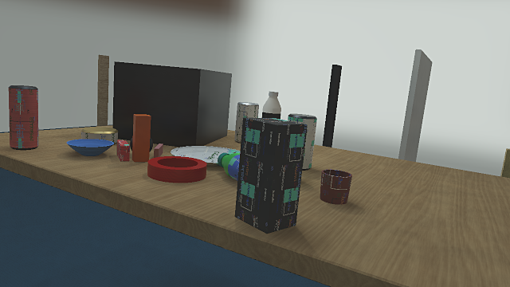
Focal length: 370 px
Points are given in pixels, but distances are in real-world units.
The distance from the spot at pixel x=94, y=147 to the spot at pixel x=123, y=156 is 0.061 meters.
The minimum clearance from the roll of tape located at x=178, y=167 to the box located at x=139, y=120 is 0.057 meters.
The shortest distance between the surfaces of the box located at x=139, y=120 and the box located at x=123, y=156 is 0.007 meters.
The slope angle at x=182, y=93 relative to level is 90 degrees.
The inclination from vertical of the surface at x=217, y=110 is 0 degrees.
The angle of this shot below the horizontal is 10 degrees.
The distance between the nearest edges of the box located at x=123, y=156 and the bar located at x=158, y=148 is 0.055 meters.
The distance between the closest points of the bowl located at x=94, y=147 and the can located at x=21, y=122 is 0.075 meters.
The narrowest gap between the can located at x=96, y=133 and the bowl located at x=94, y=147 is 0.049 meters.
